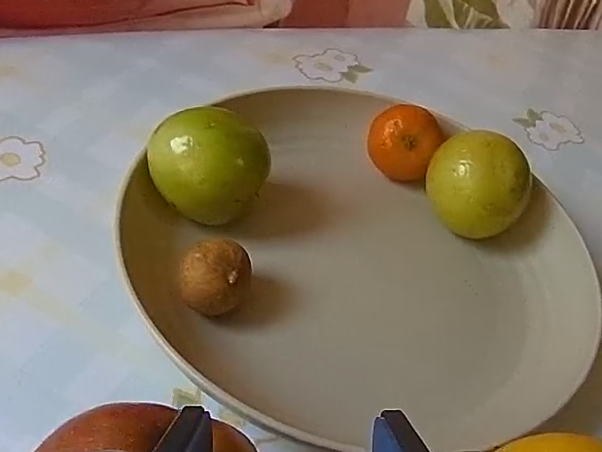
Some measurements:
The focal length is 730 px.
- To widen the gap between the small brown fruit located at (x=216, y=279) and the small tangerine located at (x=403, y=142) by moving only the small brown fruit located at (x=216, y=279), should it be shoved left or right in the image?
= left
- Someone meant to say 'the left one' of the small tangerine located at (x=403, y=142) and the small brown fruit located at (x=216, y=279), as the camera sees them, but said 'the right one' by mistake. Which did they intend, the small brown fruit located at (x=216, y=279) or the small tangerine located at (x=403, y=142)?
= the small brown fruit
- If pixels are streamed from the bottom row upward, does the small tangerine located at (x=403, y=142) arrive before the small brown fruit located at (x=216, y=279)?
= no
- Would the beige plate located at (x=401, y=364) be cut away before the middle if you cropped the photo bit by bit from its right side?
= yes
